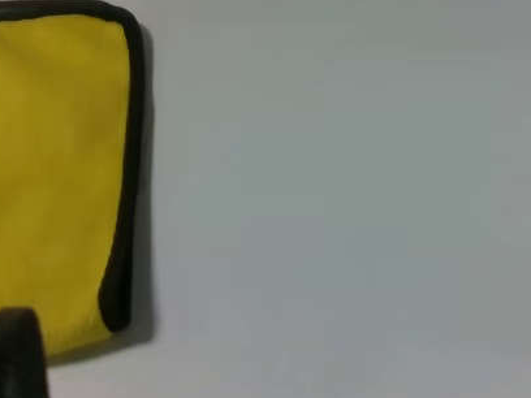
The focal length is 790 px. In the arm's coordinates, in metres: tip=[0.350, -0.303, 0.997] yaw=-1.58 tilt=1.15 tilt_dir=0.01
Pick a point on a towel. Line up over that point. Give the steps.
Towel: at (11, 168)
Going straight down, the gripper lands: below the image
Gap right in the image ≈ -0.185 m
Gap up in the image ≈ 0.256 m
Image right, in the arm's axes = (cos(yaw), sin(yaw)) = (cos(-1.58), sin(-1.58)) = (-0.009, -1.000)
Image up, in the arm's axes = (-sin(yaw), cos(yaw)) = (1.000, -0.009)
Move = gap right * image right + gap up * image up = -0.185 * (-0.009, -1.000) + 0.256 * (1.000, -0.009) = (0.258, 0.183) m
Target = tip + move = (0.350, -0.303) + (0.258, 0.183) = (0.608, -0.120) m
Distance to move = sqrt(0.258^2 + 0.183^2) = 0.316 m
Lined up before the move (within 0.02 m)? 0.316 >= 0.02, so no
